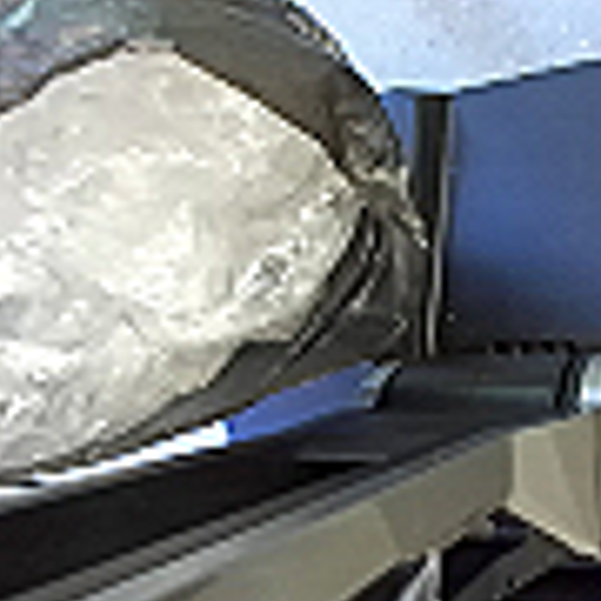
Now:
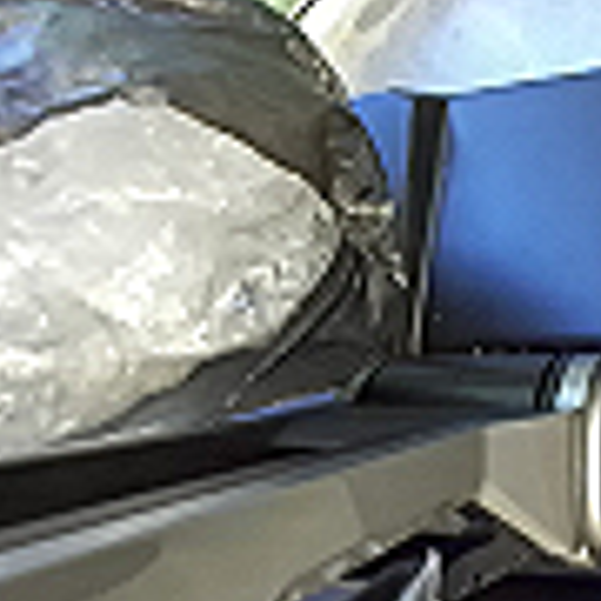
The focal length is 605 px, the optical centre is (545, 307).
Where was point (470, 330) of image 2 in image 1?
[485, 330]
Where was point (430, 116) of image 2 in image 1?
[434, 116]
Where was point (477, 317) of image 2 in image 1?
[491, 316]
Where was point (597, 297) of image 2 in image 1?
out of view
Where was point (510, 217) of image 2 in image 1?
[523, 210]
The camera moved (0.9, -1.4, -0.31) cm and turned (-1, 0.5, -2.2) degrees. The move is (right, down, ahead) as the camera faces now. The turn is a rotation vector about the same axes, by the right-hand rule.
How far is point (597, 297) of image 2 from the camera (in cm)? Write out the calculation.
Same point in image 1: out of view, so can't triangulate
Depth ≈ 41.8 cm
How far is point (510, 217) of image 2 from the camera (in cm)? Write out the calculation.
Same point in image 1: (523, 210)
Lens distortion: small
With the camera's turn undone = (523, 210) rotated by (1, -0.5, 2.2) degrees = (522, 198)
Shift in y = 198 − 217 = -19 px
Pixels from centre = 198 − 307 = -109 px
Depth = (focal length × move down − pixels from centre × move ahead) ÷ shift = (605 × (-1.4) − (-109) × (-0.31)) ÷ (-19) = (-847 − 33.79) ÷ (-19) = -880.79 ÷ (-19) = 46.4 cm
